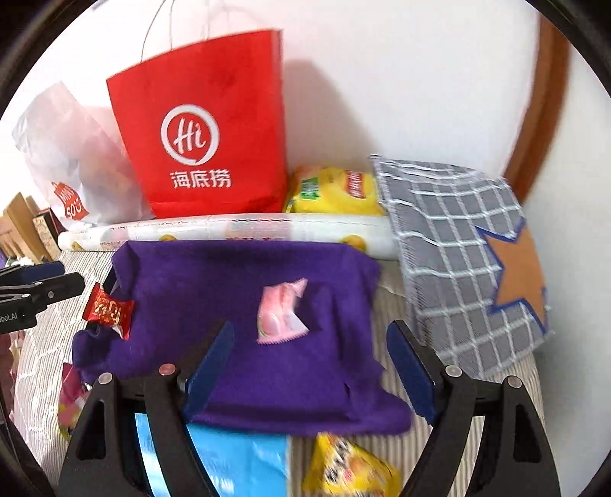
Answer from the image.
- The yellow chips bag @ (336, 191) — depth?
- 34.0 cm
- How far off is the checked grey cushion @ (458, 245) from the yellow chips bag @ (336, 191)?
- 19.2 cm
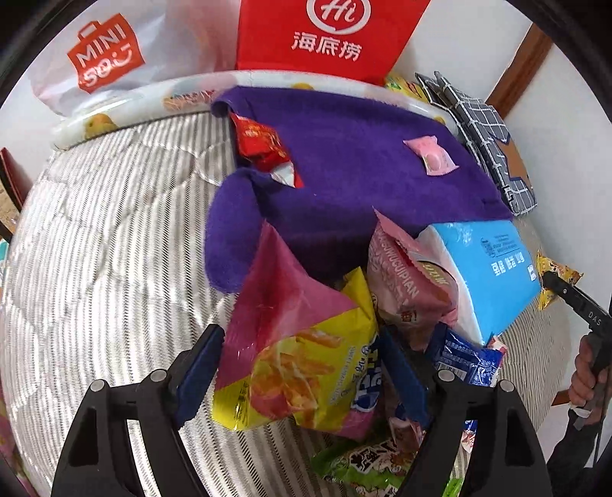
- The pink-and-yellow chip bag @ (294, 351) — depth?
- 8.6 cm
- How far off is the pink-and-yellow chip bag @ (294, 351) from the spot at (469, 167)?
- 34.9 cm
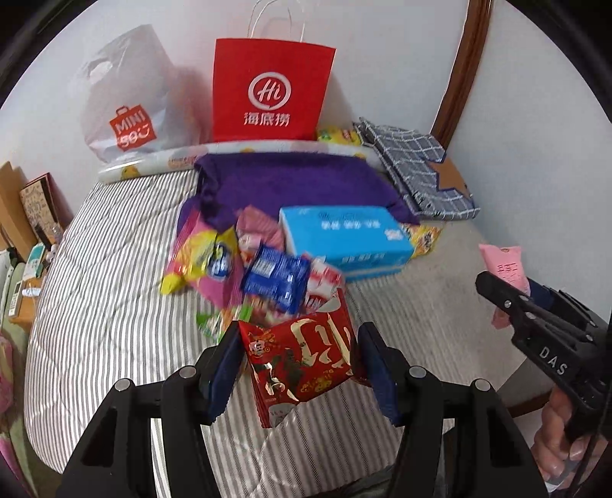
- The spot at (428, 129) — depth?
- 62.1 cm
- How far off is the spot at (243, 101) from the tilted red packet @ (302, 360)?
- 48.1 cm
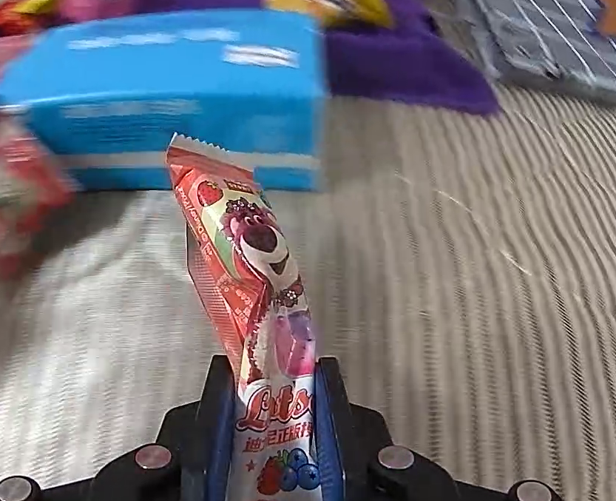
- The spot at (110, 142) — depth?
- 17.7 cm
- How far off is the spot at (46, 260) from the long pink strawberry-bear snack stick @ (258, 314)?
- 12.0 cm
